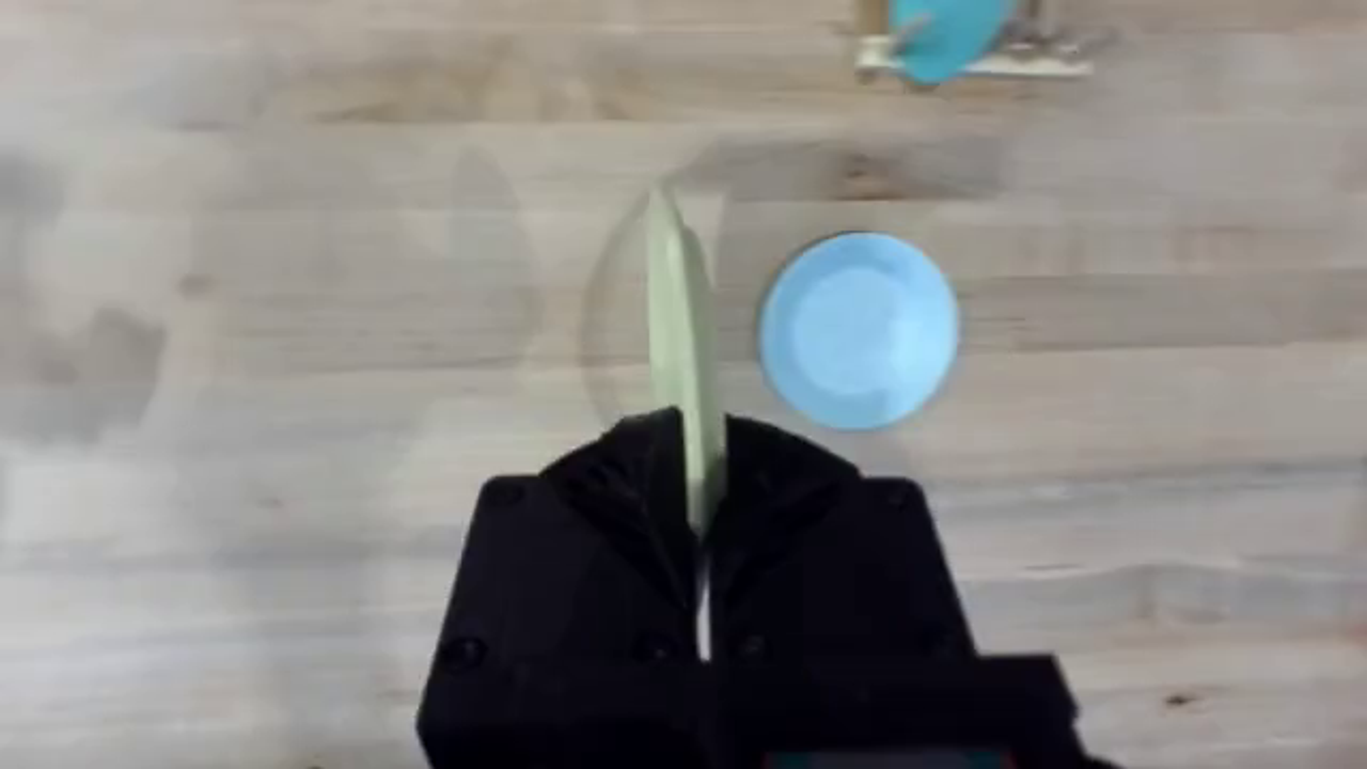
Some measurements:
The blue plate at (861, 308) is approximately 11.4 centimeters in width.
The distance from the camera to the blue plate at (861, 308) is 45.4 centimeters.
